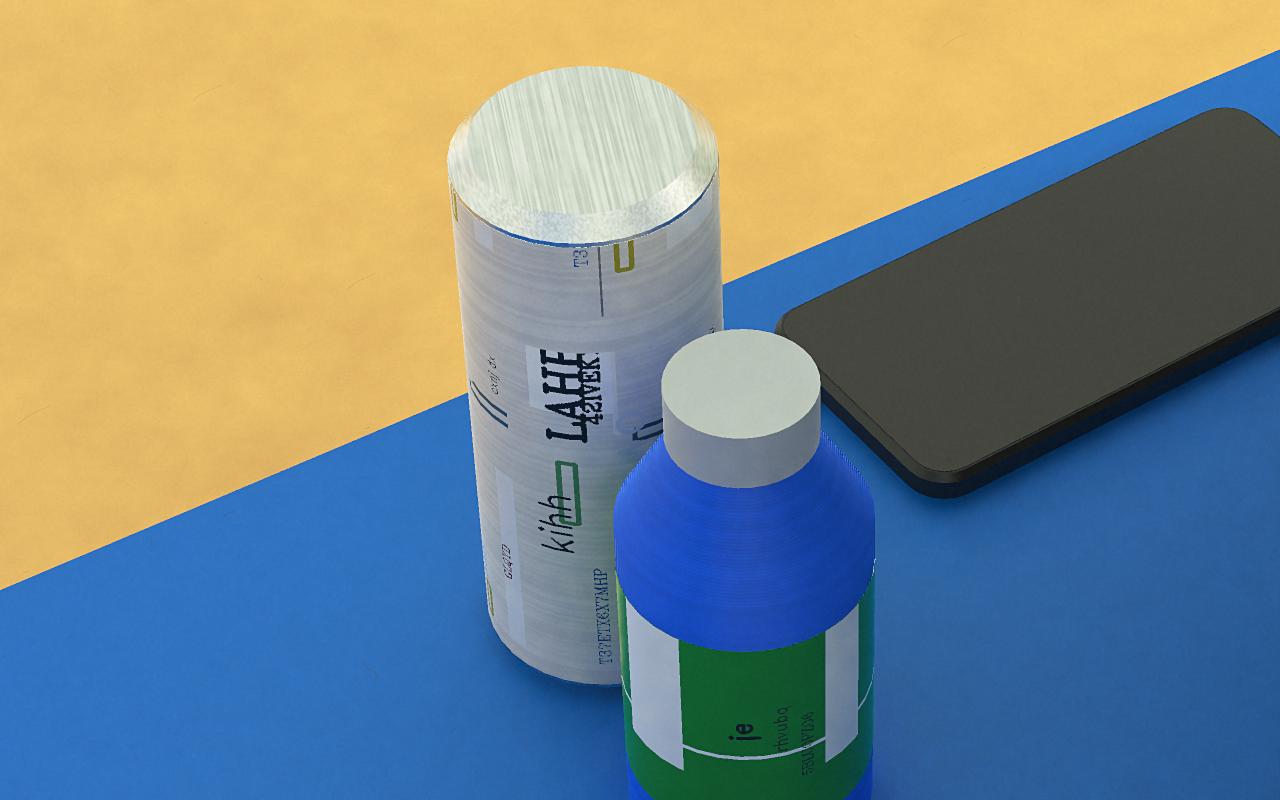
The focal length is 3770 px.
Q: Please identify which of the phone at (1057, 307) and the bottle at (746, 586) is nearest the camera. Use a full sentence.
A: Of the phone at (1057, 307) and the bottle at (746, 586), the lower depth value goes to the bottle.
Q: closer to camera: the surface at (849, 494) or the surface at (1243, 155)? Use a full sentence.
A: In this photo, of the surface at (849, 494) and the surface at (1243, 155), the one closer to the camera is the surface at (849, 494).
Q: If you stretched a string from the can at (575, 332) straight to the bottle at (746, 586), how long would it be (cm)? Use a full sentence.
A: The can at (575, 332) and the bottle at (746, 586) sit about 6.2 centimeters from each other.
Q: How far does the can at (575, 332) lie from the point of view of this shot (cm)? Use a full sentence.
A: The camera is separated from the can at (575, 332) by 73.5 centimeters.
